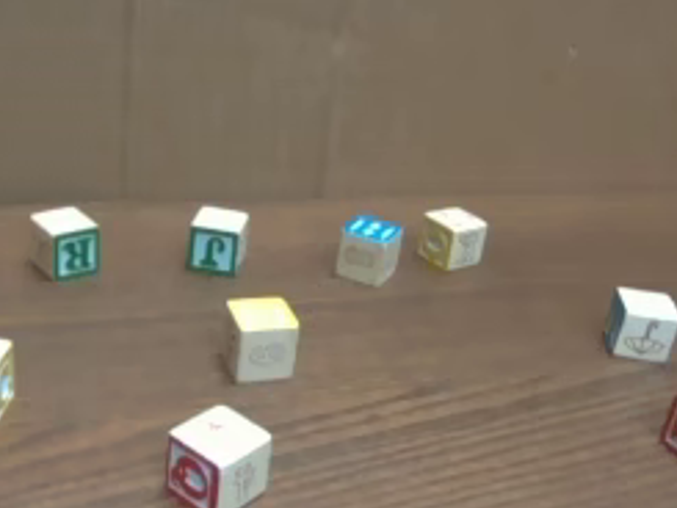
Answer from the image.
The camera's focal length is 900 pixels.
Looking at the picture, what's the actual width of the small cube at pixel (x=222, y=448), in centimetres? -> 4.4cm
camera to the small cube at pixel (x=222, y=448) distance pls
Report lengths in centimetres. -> 35.1cm
